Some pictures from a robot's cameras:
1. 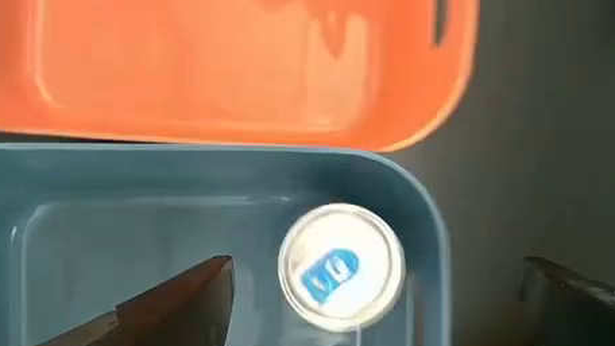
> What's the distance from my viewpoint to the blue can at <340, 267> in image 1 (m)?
approximately 0.184m
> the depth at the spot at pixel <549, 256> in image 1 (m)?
approximately 0.330m
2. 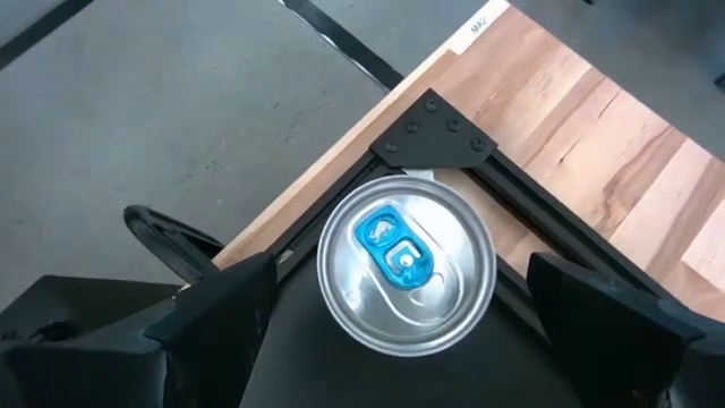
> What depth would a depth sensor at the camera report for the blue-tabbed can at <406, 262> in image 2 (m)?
approximately 0.105m
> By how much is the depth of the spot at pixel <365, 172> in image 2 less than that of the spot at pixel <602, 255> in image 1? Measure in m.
0.097m
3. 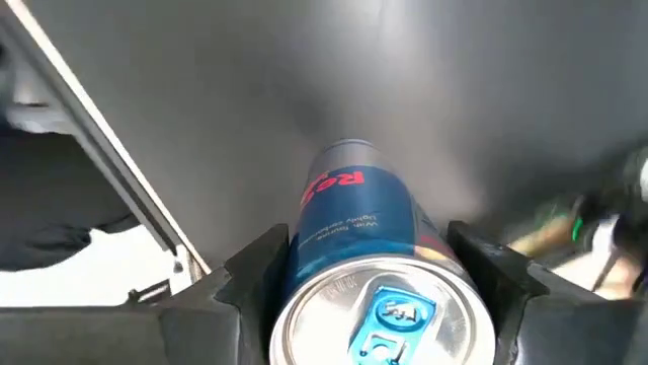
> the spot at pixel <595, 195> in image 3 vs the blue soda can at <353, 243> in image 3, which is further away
the spot at pixel <595, 195> in image 3
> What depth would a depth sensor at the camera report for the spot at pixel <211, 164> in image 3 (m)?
approximately 0.273m
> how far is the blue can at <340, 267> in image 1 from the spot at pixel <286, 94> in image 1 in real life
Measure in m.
approximately 0.169m
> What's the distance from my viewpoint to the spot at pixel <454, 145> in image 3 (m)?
approximately 0.285m
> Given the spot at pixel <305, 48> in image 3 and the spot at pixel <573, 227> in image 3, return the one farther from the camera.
the spot at pixel <573, 227> in image 3
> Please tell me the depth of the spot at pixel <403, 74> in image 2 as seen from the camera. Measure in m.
approximately 1.170m
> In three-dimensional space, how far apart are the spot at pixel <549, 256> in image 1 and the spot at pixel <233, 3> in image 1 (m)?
approximately 0.308m
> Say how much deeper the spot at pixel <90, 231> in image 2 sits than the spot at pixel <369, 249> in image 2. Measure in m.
approximately 0.940m
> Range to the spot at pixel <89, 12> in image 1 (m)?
approximately 0.317m
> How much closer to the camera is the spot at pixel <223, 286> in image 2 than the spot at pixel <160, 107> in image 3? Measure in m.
0.175m
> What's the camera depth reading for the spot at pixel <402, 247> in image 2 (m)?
approximately 0.107m
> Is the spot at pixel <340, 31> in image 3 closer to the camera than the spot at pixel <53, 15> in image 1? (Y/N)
Y
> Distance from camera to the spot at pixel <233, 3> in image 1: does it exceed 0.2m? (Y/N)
Y
